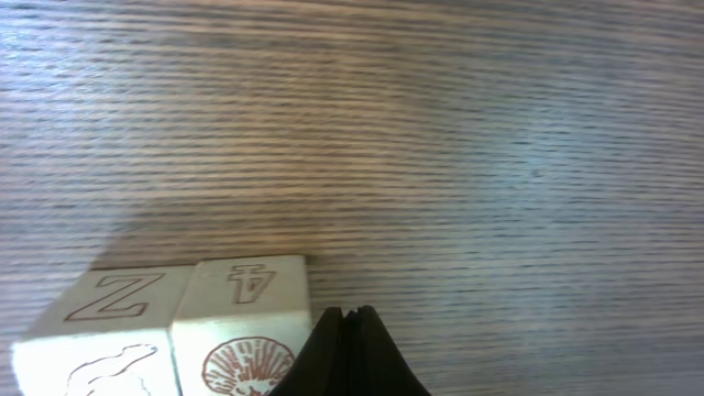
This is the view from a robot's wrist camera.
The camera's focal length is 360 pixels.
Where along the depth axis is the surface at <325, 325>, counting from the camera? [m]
0.080

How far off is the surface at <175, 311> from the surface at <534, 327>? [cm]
12.5

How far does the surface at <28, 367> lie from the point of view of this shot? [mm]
76

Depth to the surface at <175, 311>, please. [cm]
8.3

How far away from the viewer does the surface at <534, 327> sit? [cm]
13.6

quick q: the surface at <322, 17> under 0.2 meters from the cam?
yep

